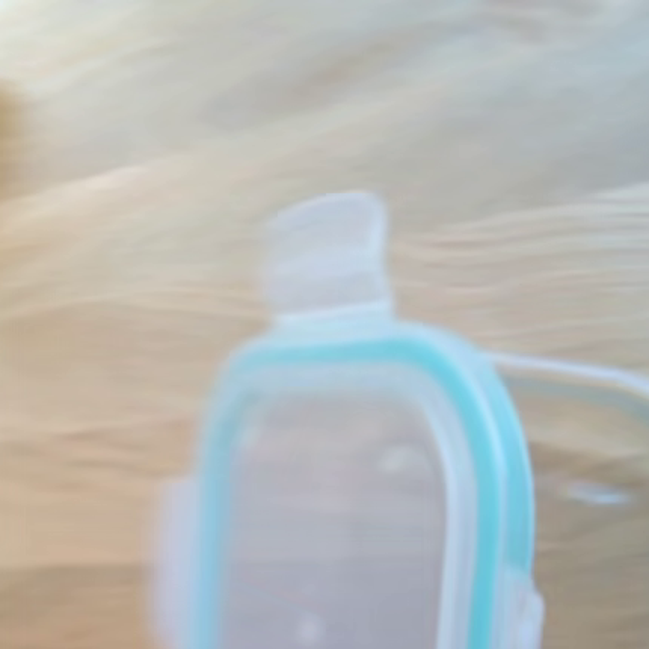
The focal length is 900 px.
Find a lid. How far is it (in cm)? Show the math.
Position in the image: (366, 529)
Edge pixels: (201, 458), (525, 458)
Size in pixels = 525 - 201 = 324 px
Physical size: about 11.3 cm
Depth = focal length * physical size / size in pixels = 900 * 11.3 / 324 = 31.4 cm
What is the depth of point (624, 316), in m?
0.27
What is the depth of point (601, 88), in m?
0.28
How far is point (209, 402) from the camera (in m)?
0.33
